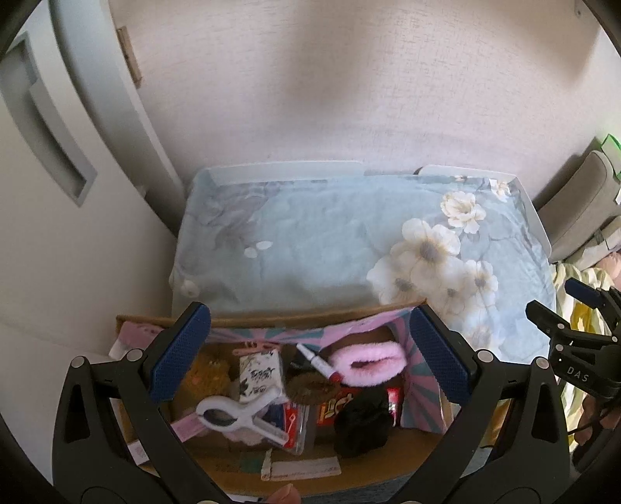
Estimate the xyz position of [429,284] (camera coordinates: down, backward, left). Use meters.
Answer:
(0.040, -0.286, -0.158)

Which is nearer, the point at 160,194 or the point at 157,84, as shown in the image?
the point at 157,84

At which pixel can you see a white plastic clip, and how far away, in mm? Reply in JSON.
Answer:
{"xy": [241, 419], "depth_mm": 182}

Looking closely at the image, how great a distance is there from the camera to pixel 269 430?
18.9 cm

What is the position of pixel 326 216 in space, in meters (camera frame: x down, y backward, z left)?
(-0.054, -0.342, -0.024)

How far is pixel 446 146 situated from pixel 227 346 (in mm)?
459

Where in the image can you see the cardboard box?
[423, 446]

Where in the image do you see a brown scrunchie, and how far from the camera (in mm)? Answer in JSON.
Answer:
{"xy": [311, 390], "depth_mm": 210}

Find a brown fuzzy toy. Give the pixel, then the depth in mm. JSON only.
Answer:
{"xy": [208, 374], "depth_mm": 212}

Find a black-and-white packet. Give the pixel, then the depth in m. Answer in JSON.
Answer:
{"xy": [260, 374], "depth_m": 0.216}

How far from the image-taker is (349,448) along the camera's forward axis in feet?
0.573

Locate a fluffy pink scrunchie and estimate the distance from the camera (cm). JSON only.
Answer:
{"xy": [369, 365], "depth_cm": 22.2}

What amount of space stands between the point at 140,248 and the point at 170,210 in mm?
112

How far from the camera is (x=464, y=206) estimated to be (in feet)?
1.147

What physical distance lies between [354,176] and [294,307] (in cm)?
23.6

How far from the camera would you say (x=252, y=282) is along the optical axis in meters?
0.294

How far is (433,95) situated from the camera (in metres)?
0.262

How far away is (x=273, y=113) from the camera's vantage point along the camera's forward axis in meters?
0.298

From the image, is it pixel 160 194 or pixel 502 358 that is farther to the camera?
pixel 160 194

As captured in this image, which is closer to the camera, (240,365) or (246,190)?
(240,365)

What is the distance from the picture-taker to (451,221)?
1.098 ft

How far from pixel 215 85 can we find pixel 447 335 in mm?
359

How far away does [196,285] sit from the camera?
0.953 ft
